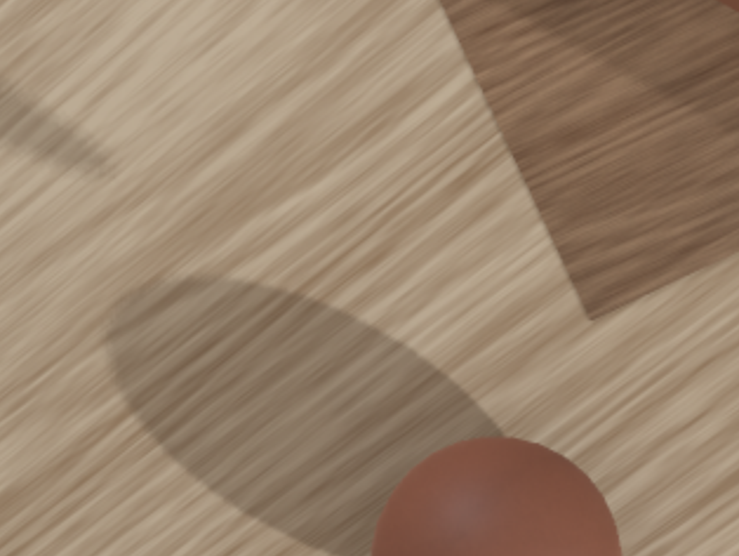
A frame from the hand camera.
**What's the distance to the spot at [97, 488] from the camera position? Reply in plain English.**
It's roughly 27.9 cm from the lens.

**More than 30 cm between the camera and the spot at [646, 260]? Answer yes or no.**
no

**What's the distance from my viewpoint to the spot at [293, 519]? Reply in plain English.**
Approximately 27.1 cm.

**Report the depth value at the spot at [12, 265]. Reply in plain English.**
The spot at [12, 265] sits about 27.8 cm away.

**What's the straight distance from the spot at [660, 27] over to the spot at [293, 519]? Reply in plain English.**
They're about 15.1 cm apart.

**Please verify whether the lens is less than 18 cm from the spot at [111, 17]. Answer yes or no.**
no

